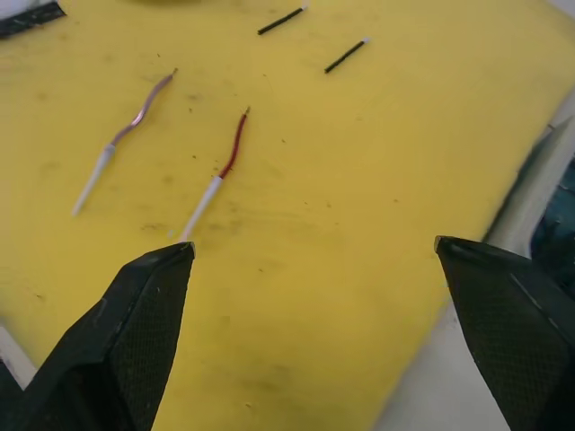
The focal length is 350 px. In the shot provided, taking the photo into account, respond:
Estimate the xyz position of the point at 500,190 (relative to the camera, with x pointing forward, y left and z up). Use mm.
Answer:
(239, -144, 17)

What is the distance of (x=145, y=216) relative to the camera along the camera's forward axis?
0.18m

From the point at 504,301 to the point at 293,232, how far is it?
0.434ft

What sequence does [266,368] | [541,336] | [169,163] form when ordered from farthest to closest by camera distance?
[169,163]
[266,368]
[541,336]

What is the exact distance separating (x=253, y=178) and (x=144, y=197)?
0.201 ft

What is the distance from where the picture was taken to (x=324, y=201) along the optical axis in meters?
0.21

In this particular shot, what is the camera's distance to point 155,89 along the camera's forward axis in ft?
0.72

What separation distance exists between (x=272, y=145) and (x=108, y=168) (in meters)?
0.10

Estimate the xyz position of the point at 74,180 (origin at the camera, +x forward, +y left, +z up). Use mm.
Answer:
(186, 115, 18)

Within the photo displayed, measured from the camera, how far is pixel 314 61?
255 mm

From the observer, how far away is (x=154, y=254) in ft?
0.28

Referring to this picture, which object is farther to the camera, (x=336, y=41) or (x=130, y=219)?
(x=336, y=41)

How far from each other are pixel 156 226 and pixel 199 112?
0.259 ft

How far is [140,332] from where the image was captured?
0.07 m

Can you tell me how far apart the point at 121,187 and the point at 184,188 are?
0.108 ft

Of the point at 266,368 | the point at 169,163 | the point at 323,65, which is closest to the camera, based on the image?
the point at 266,368

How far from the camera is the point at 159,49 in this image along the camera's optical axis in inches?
9.20

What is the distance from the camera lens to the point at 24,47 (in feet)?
0.70

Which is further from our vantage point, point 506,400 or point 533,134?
point 533,134

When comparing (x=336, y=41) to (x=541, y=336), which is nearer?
(x=541, y=336)

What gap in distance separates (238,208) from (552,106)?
0.28m

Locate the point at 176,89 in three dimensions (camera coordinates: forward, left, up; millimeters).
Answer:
(223, 72, 80)

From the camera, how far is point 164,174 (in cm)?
19.7
